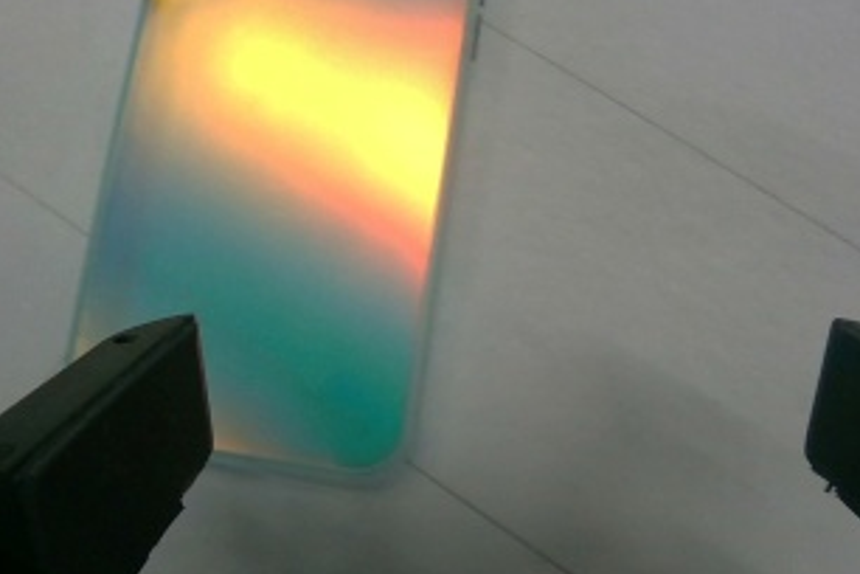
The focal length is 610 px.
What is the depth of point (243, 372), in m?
0.136
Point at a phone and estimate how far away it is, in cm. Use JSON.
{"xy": [290, 223], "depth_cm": 13.9}
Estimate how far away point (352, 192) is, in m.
0.139
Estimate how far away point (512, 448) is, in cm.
13.2
